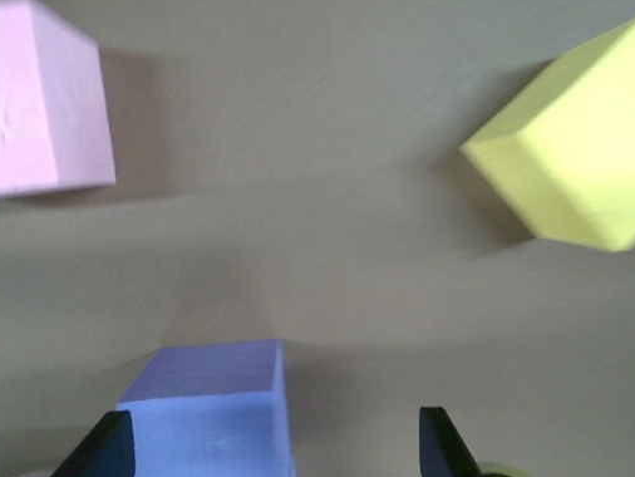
In the camera's image, would moving the purple cube located at [212, 447] straight to the left head it toward the yellow cube located at [595, 133]?
No.
In standard image coordinates, where y grows downward, which of the yellow cube located at [595, 133] or the purple cube located at [212, 447] has the smaller y value?
The yellow cube.
Which sideways nudge to the yellow cube located at [595, 133] is the risky one with the purple cube located at [212, 447] nearby, left or right from the camera's view?
Left.
Compared with the yellow cube located at [595, 133], does the purple cube located at [212, 447] have more room between it and the photo's top edge?
Yes.
